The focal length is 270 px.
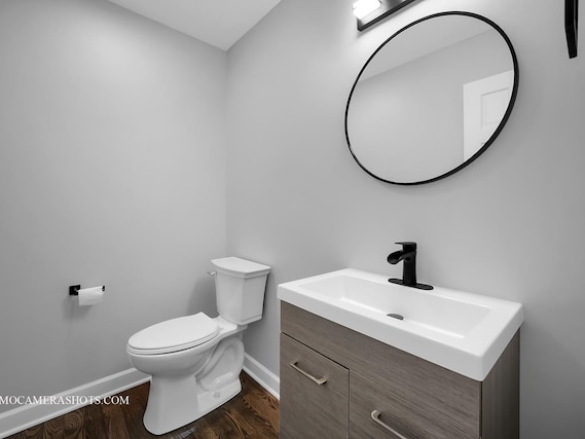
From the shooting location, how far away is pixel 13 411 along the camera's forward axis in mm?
1411

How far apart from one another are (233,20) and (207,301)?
211 centimetres

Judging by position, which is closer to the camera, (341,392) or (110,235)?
(341,392)

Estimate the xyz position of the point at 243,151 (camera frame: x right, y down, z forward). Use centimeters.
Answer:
(-38, -52, 205)

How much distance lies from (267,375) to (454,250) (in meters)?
1.45

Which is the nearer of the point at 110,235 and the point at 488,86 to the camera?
the point at 488,86

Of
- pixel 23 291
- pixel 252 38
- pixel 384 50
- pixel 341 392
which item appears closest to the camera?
pixel 341 392

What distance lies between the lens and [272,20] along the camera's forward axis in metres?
1.78

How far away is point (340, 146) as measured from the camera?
1.39 meters

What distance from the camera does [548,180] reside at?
0.84 metres

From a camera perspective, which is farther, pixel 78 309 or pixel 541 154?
pixel 78 309

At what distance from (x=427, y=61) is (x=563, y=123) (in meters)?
0.51

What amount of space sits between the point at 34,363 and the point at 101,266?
1.98ft

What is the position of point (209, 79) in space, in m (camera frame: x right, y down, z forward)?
(-0.68, -1.13, 2.15)

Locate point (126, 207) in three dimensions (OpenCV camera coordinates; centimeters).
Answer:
(-112, -8, 179)

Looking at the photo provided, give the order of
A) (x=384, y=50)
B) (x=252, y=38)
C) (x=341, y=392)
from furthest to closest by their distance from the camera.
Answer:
1. (x=252, y=38)
2. (x=384, y=50)
3. (x=341, y=392)

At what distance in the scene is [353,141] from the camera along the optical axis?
4.30ft

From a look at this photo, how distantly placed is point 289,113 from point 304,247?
83 centimetres

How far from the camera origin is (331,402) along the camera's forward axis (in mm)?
877

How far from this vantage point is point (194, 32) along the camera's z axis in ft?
6.54

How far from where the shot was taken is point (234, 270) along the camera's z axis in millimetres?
1709

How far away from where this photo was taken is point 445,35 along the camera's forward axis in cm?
103

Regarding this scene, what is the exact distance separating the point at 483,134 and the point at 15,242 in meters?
2.26
